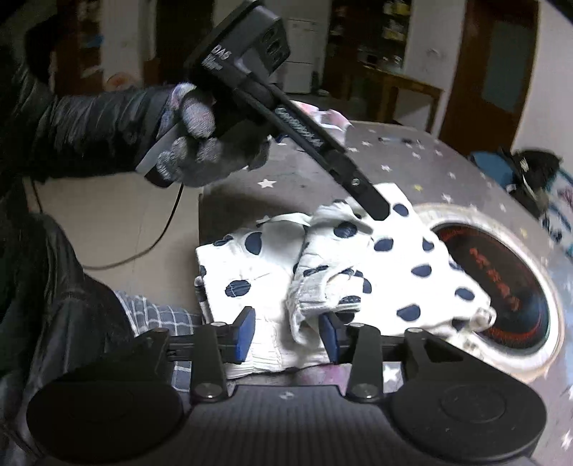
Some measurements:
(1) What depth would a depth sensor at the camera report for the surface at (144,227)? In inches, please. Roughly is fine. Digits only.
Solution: 53
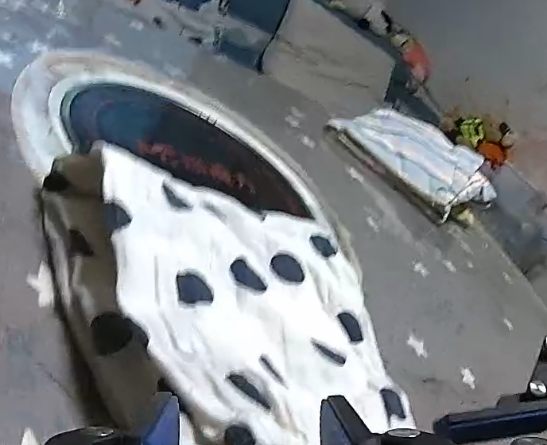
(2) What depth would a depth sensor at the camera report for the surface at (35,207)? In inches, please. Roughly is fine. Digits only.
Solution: 12
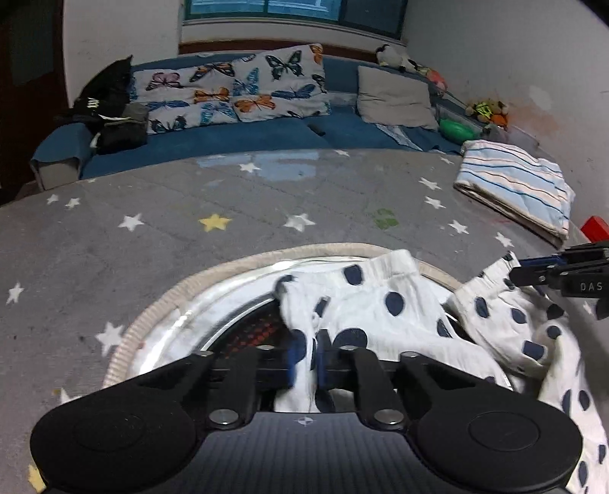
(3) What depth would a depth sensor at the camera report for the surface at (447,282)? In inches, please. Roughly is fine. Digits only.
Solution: 9
